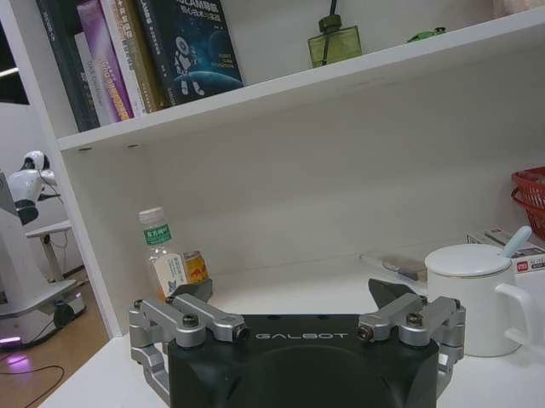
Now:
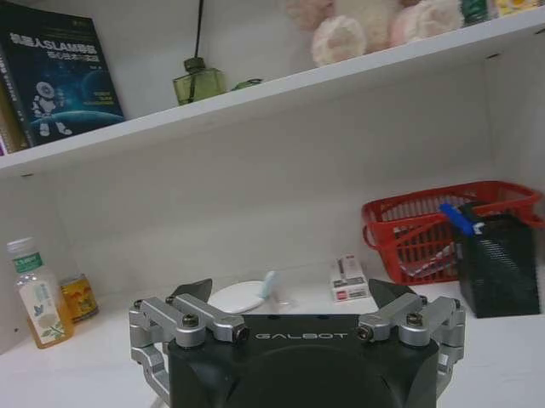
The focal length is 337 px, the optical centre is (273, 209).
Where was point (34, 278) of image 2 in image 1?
[164, 251]
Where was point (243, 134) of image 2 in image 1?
[374, 101]
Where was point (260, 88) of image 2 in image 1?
[478, 29]
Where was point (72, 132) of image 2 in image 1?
[204, 93]
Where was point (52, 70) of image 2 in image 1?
[185, 25]
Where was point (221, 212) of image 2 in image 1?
[343, 186]
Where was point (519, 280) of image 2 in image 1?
out of view
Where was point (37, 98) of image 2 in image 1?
[177, 53]
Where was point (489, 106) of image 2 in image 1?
out of view
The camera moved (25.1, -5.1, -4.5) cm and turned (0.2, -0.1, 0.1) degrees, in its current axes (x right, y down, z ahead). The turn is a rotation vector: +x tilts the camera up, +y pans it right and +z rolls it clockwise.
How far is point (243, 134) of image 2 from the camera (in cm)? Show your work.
In image 1: (374, 101)
Lens distortion: small
With the camera's turn undone = (374, 101) rotated by (-0.2, 0.1, -0.1) degrees = (374, 102)
Disparity in x = 374 - 243 = 131 px
Pixels from centre = 374 - 273 = 101 px
Depth = (focal length · move right - pixels from centre · move ahead) / disparity = (337 · 25.1 - 101 · (-4.5)) / 131 = (8458.7 - (-454.5)) / 131 = 8913.2 / 131 = 68.0 cm
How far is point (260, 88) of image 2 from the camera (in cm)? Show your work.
In image 1: (478, 29)
Lens distortion: small
With the camera's turn undone = (478, 29) rotated by (-0.2, 0.1, -0.1) degrees = (478, 30)
Disparity in x = 478 - 260 = 218 px
Pixels from centre = 478 - 273 = 205 px
Depth = (focal length · move right - pixels from centre · move ahead) / disparity = (337 · 25.1 - 205 · (-4.5)) / 218 = (8458.7 - (-922.5)) / 218 = 9381.2 / 218 = 43.0 cm
